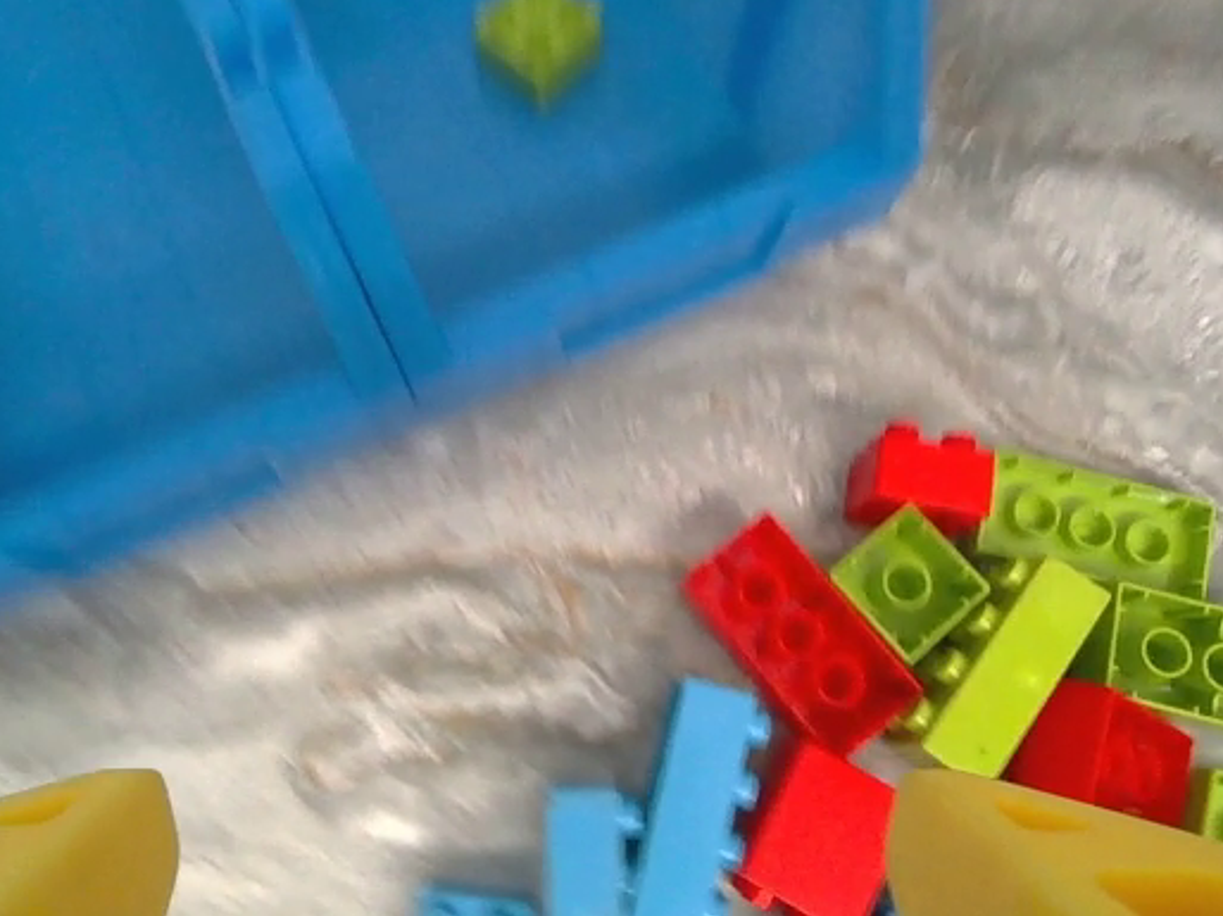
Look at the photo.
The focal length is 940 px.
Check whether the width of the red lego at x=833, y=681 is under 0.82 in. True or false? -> false
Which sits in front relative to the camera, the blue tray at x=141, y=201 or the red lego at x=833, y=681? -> the red lego
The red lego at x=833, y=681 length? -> 2.5 in
